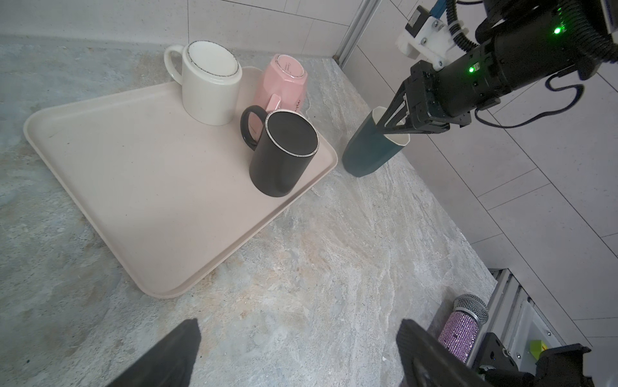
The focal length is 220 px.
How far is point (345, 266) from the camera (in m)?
0.35
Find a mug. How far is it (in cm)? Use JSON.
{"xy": [209, 79], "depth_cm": 29.7}
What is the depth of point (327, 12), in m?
0.55
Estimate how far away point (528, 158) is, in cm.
45.8
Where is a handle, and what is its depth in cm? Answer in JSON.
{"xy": [256, 109], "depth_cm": 30.9}
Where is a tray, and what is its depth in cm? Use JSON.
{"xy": [151, 171], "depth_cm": 28.7}
